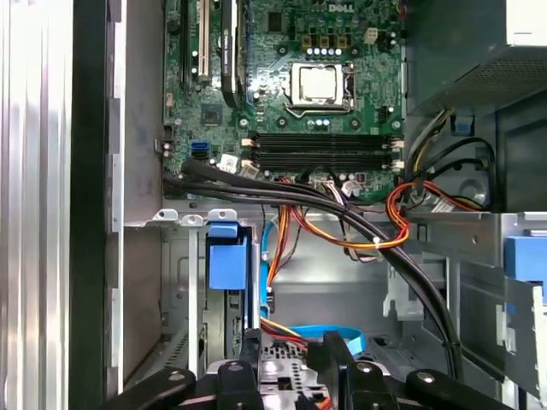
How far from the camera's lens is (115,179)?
191mm

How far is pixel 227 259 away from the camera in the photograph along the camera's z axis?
0.661 feet

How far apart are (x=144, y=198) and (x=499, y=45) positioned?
0.283 m

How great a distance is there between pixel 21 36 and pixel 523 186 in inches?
21.09

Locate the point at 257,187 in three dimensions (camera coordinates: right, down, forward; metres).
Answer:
(-0.013, -0.018, 0.275)

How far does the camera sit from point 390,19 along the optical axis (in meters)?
0.350

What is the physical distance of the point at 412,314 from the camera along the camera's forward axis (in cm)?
30.4

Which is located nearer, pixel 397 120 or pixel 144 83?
pixel 144 83

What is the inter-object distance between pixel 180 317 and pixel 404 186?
0.260 metres

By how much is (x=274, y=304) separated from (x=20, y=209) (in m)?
0.286

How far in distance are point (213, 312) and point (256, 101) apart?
22.1cm

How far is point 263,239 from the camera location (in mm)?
289

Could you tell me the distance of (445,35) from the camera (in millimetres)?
280

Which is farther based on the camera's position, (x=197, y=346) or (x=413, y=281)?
(x=413, y=281)

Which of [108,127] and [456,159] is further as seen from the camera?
[456,159]

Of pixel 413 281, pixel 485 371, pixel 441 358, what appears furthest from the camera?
pixel 441 358

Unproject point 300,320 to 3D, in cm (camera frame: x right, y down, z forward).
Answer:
(2.8, 11.8, 35.8)

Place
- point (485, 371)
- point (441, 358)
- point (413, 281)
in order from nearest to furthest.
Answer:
point (485, 371) → point (413, 281) → point (441, 358)

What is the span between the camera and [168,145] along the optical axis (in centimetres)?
33.3

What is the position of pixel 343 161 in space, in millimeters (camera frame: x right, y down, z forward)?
(70, -48, 339)

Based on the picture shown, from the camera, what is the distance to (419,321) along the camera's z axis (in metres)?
0.313

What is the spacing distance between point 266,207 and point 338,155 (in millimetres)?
98

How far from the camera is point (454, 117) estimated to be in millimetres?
357
